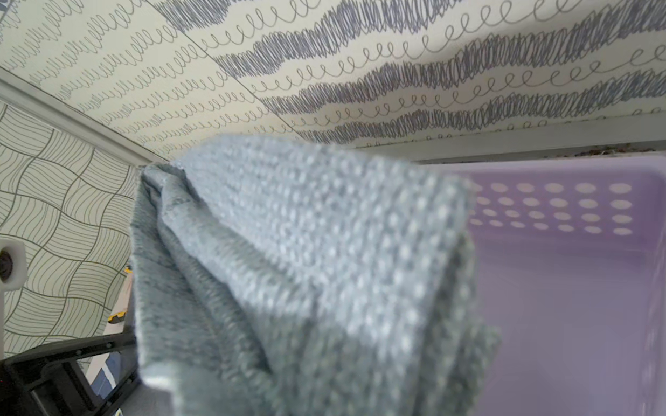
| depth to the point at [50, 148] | 629 mm |
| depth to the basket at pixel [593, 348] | 190 mm |
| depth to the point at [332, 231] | 64 mm |
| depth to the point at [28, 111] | 601 mm |
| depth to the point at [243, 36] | 330 mm |
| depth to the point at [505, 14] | 222 mm |
